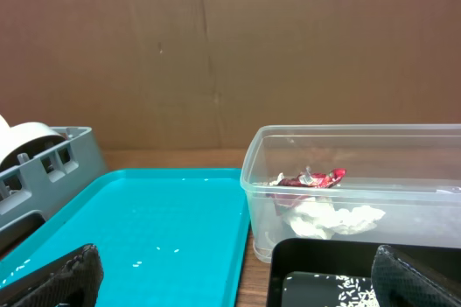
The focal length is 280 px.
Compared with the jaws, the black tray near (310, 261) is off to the right.
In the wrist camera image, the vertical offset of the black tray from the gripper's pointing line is 163 millimetres down.
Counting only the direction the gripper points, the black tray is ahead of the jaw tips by 164 millimetres.
